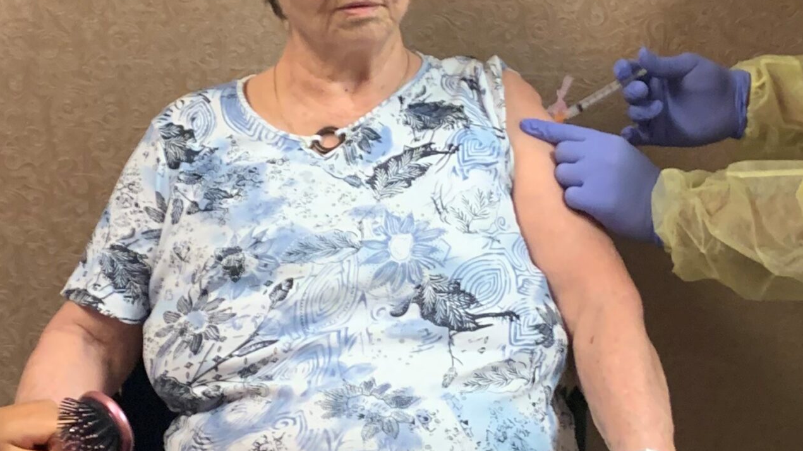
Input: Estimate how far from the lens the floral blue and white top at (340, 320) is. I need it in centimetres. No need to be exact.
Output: It's 149 centimetres away.
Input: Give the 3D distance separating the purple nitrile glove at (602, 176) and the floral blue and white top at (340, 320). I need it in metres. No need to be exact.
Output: Estimated: 0.26 metres.
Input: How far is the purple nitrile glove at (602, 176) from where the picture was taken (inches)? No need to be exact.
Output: Approximately 60 inches.
